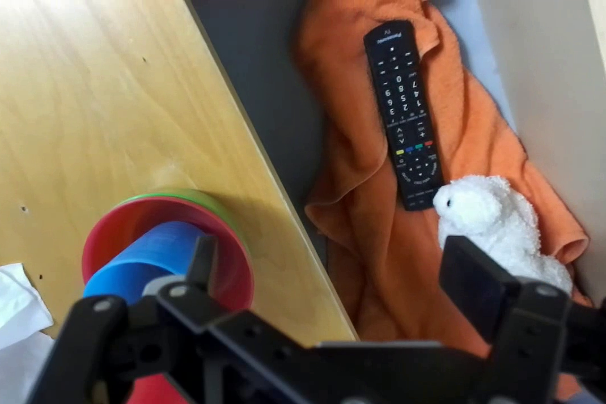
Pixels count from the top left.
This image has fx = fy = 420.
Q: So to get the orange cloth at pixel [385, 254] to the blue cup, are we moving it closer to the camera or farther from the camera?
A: closer
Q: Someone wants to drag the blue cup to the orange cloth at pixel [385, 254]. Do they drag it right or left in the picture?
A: right
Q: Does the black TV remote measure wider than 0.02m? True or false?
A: true
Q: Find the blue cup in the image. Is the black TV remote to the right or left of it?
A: right
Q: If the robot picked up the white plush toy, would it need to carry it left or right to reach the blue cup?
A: left
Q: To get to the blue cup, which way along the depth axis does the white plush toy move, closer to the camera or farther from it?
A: closer
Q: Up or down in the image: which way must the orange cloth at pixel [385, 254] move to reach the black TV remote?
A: up
